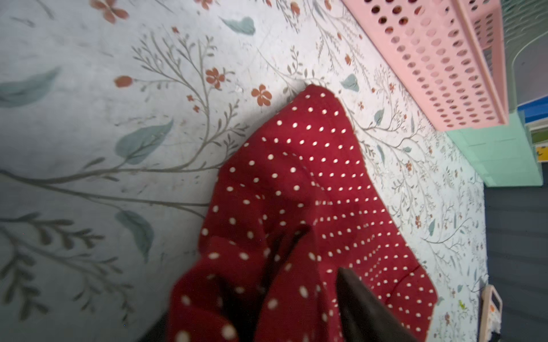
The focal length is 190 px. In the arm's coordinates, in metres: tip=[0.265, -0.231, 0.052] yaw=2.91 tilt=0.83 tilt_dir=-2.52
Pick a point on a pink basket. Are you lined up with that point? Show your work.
Pink basket: at (438, 40)
Going straight down, the gripper lands at: (240, 259)
Offset right in the image ≈ 0.206 m
Offset up in the image ≈ 0.200 m
Image right, in the arm's axes = (cos(yaw), sin(yaw)) = (cos(2.91), sin(2.91)) = (-0.973, 0.230)
Image up, in the arm's axes = (-sin(yaw), cos(yaw)) = (-0.230, -0.973)
Move = offset right × image right + offset up × image up = 0.206 × (-0.973, 0.230) + 0.200 × (-0.230, -0.973) = (-0.246, -0.147) m
Target = tip + move = (0.265, -0.231) + (-0.246, -0.147) = (0.019, -0.378) m
Distance to move = √((-0.246)² + (-0.147)²) = 0.287 m
Lined up (within 0.02 m)? 0.287 ≥ 0.02, so no
